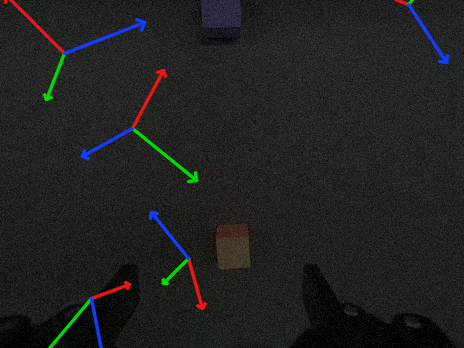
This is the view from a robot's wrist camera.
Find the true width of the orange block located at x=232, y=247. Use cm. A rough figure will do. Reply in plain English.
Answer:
My estimate is 6 cm.
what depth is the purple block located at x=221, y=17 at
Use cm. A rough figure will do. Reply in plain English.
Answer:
It's 44 cm away.
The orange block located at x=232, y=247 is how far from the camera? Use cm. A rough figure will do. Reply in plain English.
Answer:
That's 52 cm.
